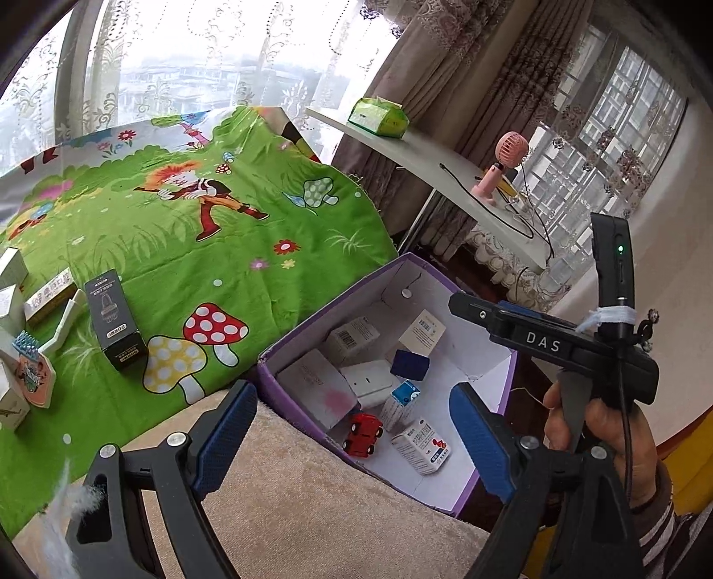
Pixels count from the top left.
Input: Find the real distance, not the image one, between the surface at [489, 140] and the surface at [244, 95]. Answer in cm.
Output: approx. 118.4 cm
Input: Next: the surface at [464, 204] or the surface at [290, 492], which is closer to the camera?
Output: the surface at [290, 492]
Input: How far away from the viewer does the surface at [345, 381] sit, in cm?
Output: approx. 33.2 cm
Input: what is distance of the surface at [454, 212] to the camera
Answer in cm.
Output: approx. 139.6 cm
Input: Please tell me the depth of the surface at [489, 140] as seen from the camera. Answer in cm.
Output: approx. 108.5 cm
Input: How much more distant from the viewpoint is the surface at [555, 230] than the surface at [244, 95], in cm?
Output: approx. 85.1 cm
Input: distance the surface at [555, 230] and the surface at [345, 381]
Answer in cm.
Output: approx. 173.3 cm
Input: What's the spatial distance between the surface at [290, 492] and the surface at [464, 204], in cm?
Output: approx. 51.9 cm
